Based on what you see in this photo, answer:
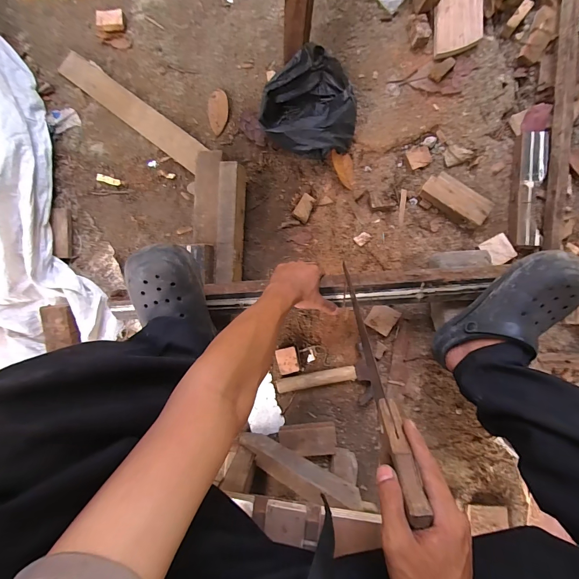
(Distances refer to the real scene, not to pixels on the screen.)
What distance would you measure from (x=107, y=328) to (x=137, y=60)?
61.1 cm

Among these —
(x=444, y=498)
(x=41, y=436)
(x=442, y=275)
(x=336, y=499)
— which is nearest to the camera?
(x=41, y=436)

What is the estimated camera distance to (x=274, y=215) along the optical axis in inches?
28.16

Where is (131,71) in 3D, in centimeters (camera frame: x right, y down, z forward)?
(-36.0, -49.7, 72.3)

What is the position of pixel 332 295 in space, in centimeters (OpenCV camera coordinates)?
(7.7, 1.1, 57.2)

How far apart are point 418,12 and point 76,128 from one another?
2.659 ft

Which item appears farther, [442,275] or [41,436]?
[442,275]

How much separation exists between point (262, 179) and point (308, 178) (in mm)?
104

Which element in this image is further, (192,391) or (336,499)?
(336,499)

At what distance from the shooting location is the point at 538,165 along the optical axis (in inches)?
26.02

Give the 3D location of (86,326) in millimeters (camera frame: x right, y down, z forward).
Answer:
(-419, 76, 657)

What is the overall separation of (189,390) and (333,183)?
587 mm

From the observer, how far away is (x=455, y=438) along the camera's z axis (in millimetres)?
689

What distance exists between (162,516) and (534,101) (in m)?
0.998

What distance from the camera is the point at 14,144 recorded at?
0.644 m

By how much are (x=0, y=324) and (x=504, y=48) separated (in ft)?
4.125

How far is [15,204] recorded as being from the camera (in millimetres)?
641

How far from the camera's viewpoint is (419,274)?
1.921 ft

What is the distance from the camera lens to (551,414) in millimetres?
400

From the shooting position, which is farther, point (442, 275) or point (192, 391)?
point (442, 275)

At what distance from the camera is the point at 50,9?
0.738 meters

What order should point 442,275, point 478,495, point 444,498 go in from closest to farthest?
point 444,498 < point 442,275 < point 478,495

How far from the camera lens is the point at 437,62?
702 millimetres
